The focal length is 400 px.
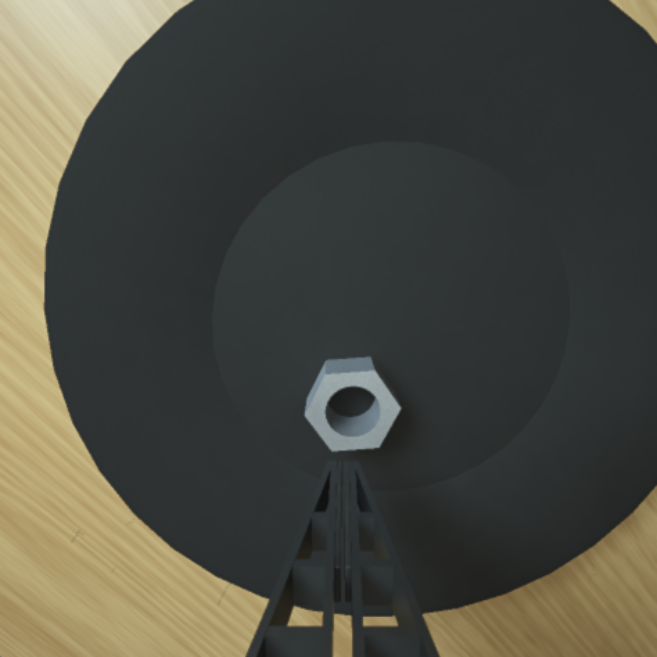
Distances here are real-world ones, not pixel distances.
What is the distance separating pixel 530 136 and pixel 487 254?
34mm

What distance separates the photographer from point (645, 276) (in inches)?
4.62

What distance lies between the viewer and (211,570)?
0.455ft

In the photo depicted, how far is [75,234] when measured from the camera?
0.113 m

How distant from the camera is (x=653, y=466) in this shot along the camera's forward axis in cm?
12.9

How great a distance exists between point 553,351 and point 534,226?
0.138 ft

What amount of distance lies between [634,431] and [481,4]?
0.135 meters

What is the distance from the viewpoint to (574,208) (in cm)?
11.7

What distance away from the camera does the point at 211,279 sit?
125 mm

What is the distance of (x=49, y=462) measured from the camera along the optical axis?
0.480ft

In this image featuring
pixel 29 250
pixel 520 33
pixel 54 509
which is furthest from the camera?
pixel 54 509

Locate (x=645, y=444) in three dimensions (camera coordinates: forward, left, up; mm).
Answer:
(128, -105, -38)

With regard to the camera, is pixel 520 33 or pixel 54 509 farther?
pixel 54 509

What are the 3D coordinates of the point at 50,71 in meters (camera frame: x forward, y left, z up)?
(0.116, 0.079, 0.073)

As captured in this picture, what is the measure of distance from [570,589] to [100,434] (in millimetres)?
188

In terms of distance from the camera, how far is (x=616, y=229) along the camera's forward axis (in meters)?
0.115
